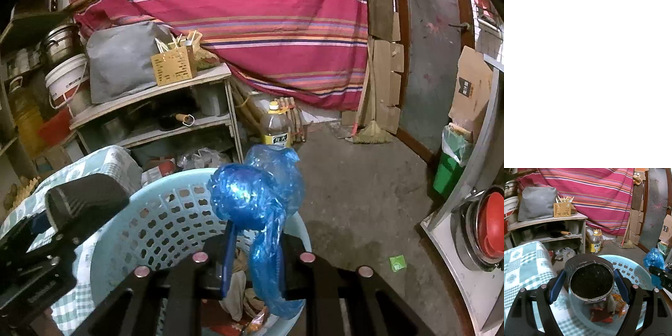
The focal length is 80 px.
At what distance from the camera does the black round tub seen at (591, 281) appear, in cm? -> I'd say 9.8 centimeters.
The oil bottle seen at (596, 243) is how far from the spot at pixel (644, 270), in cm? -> Approximately 84.8 centimeters.
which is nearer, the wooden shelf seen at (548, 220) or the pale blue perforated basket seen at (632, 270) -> That's the pale blue perforated basket.
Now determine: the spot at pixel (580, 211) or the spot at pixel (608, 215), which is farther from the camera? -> the spot at pixel (608, 215)
